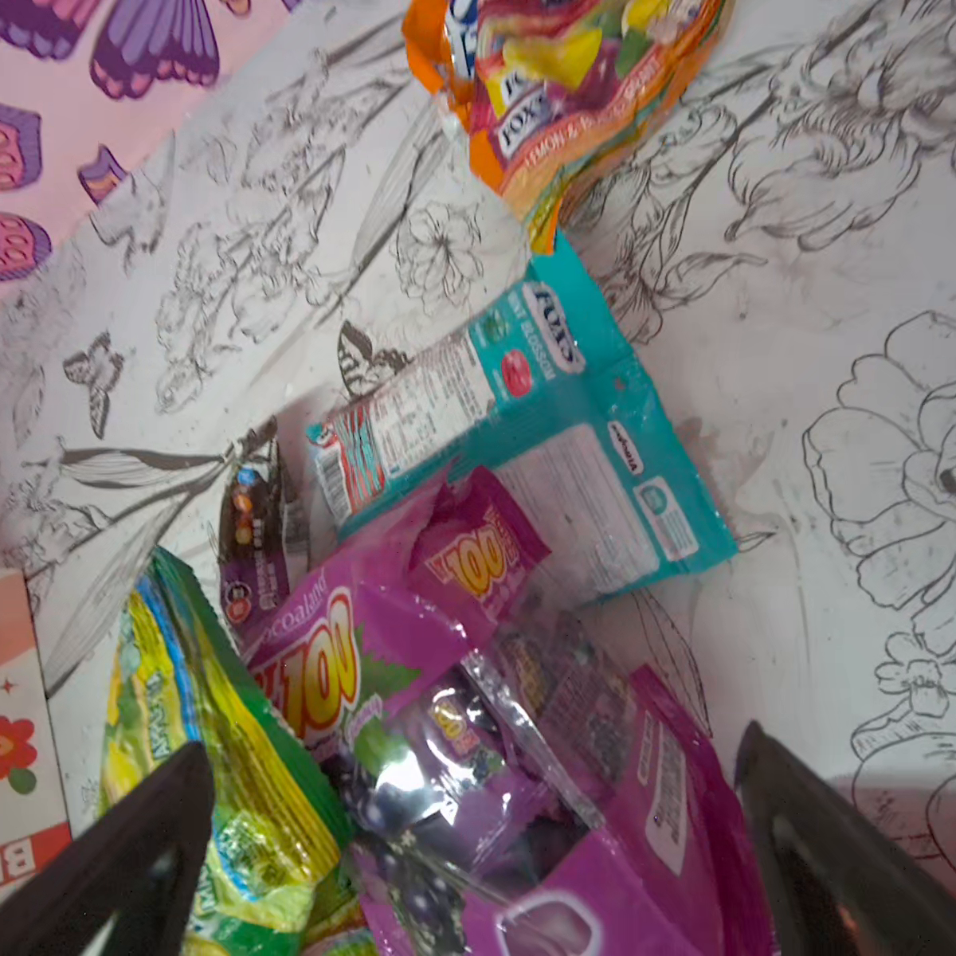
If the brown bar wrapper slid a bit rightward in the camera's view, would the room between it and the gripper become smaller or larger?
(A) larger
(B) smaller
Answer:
B
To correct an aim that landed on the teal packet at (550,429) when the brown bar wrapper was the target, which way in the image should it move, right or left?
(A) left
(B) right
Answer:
A
